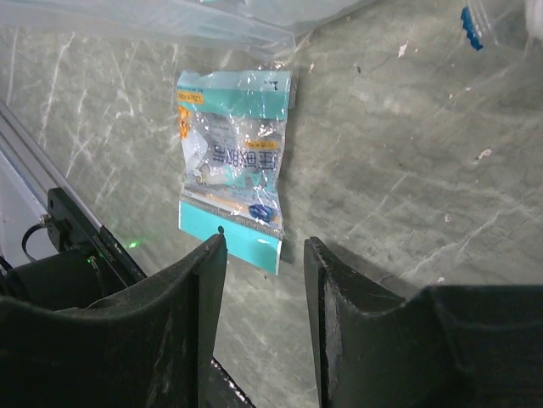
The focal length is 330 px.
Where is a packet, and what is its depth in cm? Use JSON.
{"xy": [232, 112], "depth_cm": 15.9}
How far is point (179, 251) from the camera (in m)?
0.236
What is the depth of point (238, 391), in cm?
23.0
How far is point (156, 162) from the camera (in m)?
0.228
